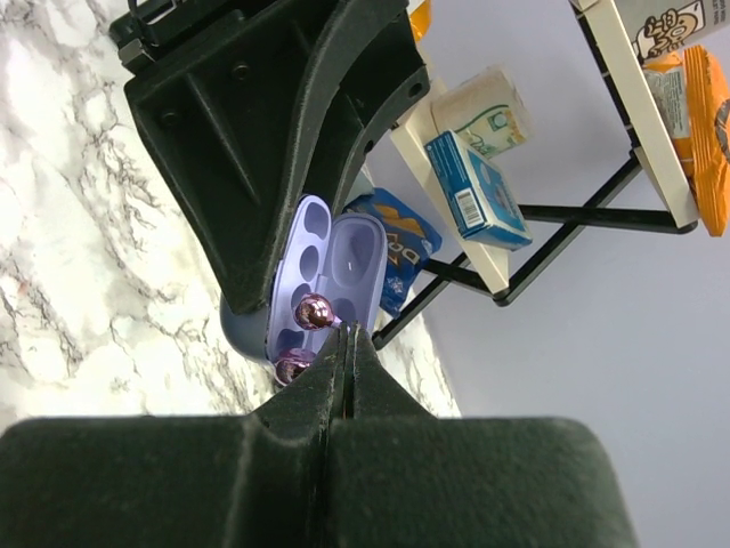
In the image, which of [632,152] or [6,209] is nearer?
[6,209]

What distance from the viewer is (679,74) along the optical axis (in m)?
0.39

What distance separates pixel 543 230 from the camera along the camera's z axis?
0.68 m

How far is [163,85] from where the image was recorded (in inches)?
5.70

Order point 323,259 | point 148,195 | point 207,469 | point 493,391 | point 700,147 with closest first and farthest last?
point 207,469 → point 323,259 → point 700,147 → point 148,195 → point 493,391

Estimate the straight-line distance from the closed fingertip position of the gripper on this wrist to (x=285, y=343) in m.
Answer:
0.02

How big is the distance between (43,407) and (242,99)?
11.97 inches

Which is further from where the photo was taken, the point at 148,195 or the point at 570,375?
the point at 570,375

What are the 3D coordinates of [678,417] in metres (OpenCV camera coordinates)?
(0.451, 0.205, 0.644)

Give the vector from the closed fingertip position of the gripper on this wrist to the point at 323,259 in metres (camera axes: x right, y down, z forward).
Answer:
(-0.011, -0.026, 0.023)

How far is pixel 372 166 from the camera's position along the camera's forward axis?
2.913 feet

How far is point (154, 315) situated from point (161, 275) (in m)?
0.04

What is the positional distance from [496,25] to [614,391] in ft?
2.02

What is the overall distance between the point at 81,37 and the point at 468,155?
43.1 cm

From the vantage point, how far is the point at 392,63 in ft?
0.61

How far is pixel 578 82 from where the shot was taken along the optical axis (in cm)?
67.6

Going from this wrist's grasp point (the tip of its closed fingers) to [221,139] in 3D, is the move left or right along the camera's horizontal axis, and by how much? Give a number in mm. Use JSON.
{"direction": "left", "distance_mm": 42}

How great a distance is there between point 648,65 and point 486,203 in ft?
0.73

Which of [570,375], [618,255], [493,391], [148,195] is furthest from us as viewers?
[493,391]

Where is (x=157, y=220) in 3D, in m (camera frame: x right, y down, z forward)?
(-0.217, -0.057, 0.461)

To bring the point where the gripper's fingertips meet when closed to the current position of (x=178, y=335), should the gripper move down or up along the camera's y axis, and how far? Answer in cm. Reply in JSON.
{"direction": "down", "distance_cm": 3.7}

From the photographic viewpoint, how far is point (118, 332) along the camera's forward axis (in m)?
0.39

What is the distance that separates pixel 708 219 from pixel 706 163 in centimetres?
5.4

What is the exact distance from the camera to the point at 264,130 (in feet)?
0.50

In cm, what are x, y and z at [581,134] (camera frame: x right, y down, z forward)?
(32.6, -21.7, 68.0)

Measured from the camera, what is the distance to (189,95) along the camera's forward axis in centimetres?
15.1

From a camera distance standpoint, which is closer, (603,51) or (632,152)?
(603,51)
